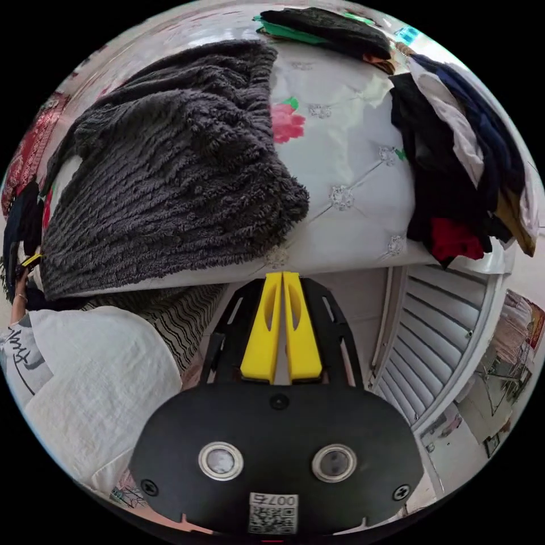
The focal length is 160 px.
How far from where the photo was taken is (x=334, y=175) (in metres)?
0.169

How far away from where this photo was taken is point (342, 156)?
0.162 m

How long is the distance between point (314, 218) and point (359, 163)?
10.6 centimetres

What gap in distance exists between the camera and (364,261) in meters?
0.196

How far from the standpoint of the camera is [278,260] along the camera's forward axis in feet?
0.651

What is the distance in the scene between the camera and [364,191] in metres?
0.172

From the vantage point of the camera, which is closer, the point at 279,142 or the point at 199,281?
the point at 279,142

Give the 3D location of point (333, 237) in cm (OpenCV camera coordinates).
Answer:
(7.6, -5.0, 18.8)

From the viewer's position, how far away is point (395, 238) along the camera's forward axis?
187 millimetres

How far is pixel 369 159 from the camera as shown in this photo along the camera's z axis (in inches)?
6.29

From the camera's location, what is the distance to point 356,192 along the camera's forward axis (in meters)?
0.173

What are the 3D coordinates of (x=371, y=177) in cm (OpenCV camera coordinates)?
(13.4, -13.6, 16.6)

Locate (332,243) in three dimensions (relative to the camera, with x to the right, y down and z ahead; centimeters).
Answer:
(7.5, -4.3, 19.0)

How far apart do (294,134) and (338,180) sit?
0.084 m

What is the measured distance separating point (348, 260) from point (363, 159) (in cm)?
14.5

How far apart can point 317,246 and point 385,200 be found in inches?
4.91

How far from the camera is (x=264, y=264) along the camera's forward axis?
0.201m

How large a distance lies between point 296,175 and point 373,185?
108 mm
